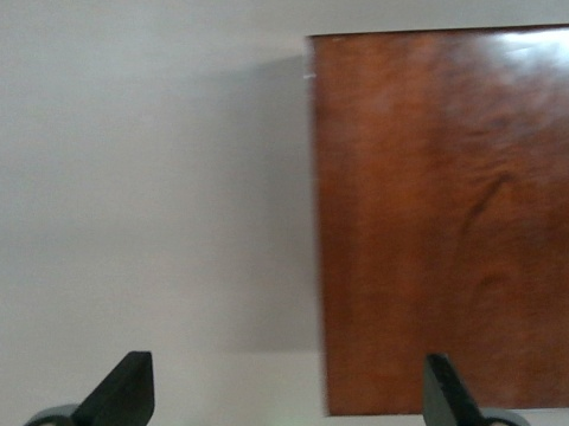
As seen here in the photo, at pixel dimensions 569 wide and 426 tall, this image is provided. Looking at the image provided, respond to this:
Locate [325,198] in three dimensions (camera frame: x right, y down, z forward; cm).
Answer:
(3.5, -1.2, 38.3)

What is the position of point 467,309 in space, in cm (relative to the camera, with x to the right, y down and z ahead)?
(16.2, 8.5, 39.5)

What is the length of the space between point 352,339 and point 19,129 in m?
0.506

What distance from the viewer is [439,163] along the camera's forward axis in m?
0.364

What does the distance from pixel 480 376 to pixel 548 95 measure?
255 millimetres

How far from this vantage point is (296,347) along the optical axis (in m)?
0.665

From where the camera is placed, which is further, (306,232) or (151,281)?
(151,281)

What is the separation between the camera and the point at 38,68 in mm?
593

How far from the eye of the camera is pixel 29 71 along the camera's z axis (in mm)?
595

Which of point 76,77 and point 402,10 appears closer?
point 402,10

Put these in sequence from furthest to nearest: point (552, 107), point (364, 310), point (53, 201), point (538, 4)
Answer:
point (53, 201) > point (538, 4) > point (364, 310) > point (552, 107)

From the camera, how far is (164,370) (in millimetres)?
698

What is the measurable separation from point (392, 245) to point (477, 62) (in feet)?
0.529

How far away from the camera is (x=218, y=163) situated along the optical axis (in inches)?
23.71

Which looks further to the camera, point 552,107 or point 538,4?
point 538,4

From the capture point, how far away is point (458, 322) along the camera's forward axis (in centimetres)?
40.0

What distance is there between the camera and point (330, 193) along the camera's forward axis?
0.381 m

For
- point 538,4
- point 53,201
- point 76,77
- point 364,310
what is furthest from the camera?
point 53,201

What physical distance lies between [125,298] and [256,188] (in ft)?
0.830

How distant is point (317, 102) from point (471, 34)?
0.420 ft

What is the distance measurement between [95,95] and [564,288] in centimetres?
56.9

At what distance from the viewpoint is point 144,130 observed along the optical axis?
23.65 inches

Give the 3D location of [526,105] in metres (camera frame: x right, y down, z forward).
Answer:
(0.190, -0.084, 0.344)
